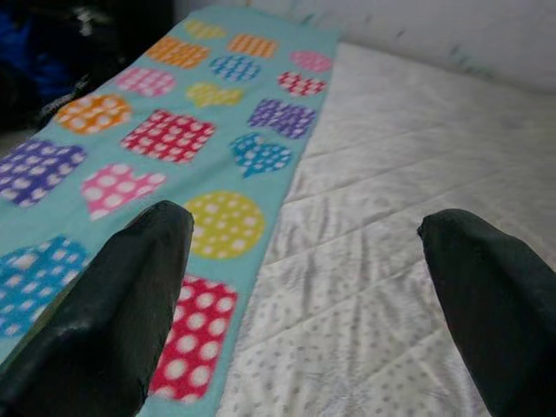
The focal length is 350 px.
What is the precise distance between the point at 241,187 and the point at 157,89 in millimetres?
347

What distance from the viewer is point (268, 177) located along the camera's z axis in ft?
2.147

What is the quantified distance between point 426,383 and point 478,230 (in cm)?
43.9

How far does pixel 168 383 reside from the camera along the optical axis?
0.388 metres

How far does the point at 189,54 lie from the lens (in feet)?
3.062

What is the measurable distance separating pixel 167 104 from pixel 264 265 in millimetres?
442

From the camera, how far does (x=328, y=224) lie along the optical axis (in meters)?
0.602

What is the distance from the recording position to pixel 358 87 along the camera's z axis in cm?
99.5

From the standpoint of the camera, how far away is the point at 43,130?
638mm

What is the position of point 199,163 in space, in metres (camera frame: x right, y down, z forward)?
(-0.144, -0.078, 0.646)

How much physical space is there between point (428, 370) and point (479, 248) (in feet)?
1.479

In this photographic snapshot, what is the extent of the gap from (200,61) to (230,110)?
233 millimetres

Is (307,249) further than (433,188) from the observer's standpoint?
No

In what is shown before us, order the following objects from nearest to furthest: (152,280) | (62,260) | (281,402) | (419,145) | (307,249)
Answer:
(152,280) < (281,402) < (62,260) < (307,249) < (419,145)

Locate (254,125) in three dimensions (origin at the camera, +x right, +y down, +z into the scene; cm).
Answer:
(-5.0, -17.4, 76.2)

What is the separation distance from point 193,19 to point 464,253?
3.947ft

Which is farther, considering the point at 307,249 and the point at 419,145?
the point at 419,145

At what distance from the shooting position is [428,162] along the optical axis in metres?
0.789

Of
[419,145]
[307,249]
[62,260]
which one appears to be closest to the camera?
[62,260]

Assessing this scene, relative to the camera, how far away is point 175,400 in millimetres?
378

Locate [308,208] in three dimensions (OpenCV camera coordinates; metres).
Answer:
(0.053, 0.005, 0.621)

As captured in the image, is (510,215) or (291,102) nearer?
(510,215)

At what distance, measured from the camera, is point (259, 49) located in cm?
103.5
